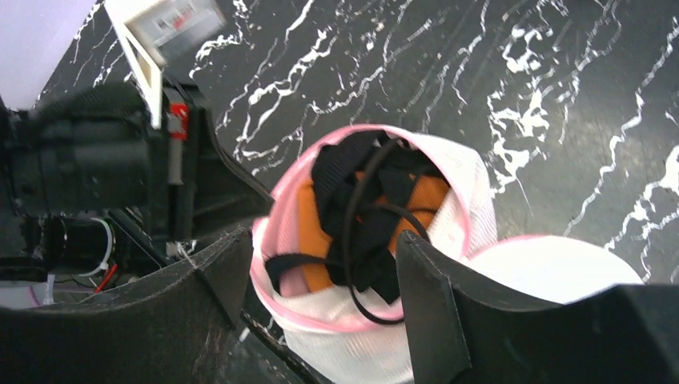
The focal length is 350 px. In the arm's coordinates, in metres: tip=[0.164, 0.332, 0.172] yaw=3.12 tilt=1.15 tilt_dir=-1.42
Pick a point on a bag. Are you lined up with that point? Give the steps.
Bag: at (355, 348)
Where the gripper would land if lowered straight down: (366, 249)
Gap right in the picture ≈ -0.016 m
Gap up in the picture ≈ -0.060 m
Picture right, in the arm's axes = (cos(yaw), sin(yaw)) = (cos(3.12), sin(3.12)) = (-1.000, 0.022)
Picture up, in the arm's axes = (-sin(yaw), cos(yaw)) = (-0.022, -1.000)
Move = gap right * picture right + gap up * picture up = -0.016 * (-1.000, 0.022) + (-0.060) * (-0.022, -1.000) = (0.017, 0.060) m
New position = tip + move = (0.164, 0.332) + (0.017, 0.060) = (0.181, 0.392) m
Distance to move = sqrt(0.017^2 + 0.060^2) = 0.062 m
Lined up (within 0.02 m)? 0.062 >= 0.02, so no
